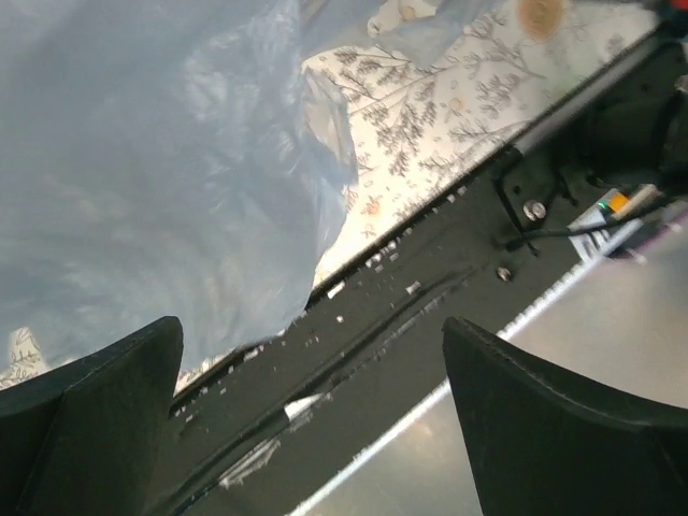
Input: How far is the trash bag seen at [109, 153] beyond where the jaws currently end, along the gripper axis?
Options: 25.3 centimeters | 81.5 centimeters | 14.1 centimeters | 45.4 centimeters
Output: 14.1 centimeters
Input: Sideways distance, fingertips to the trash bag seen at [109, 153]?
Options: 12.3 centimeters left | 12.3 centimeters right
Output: 12.3 centimeters left
